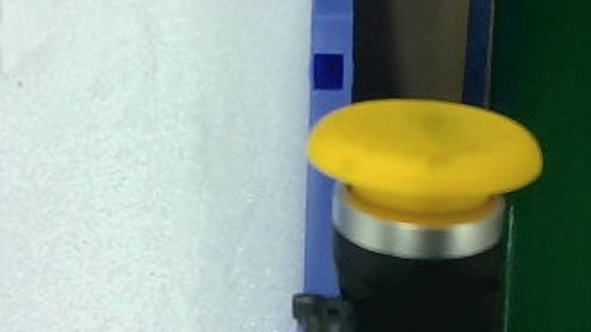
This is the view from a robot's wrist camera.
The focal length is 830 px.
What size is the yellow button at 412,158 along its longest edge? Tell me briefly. The overall length of the yellow button at 412,158 works out to 4.1 centimetres.
